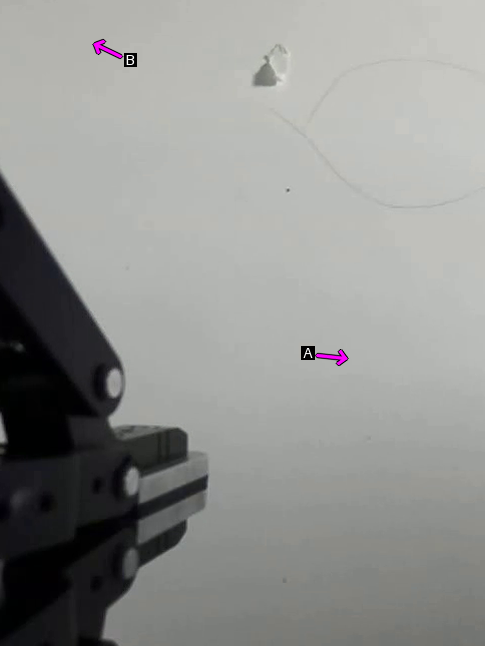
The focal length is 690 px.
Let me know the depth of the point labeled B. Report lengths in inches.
13.8 inches
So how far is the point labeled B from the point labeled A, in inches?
8.1 inches
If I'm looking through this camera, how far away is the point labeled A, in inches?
11.1 inches
